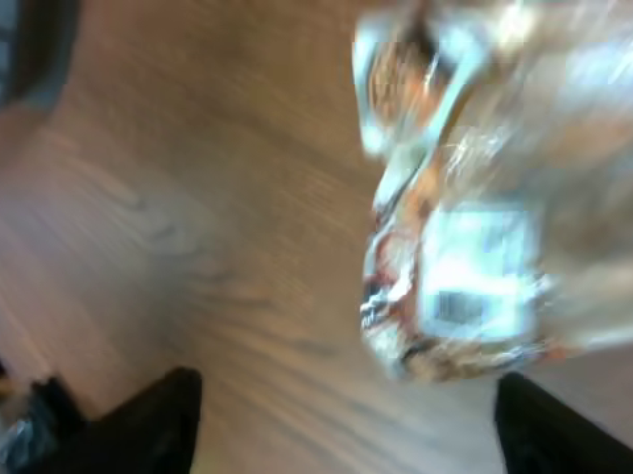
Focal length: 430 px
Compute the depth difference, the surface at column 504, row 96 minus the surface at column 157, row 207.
-14.0 centimeters
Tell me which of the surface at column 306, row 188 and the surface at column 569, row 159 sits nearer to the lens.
the surface at column 569, row 159
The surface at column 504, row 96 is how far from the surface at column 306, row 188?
10.6 centimeters
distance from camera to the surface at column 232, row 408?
26.7 centimeters
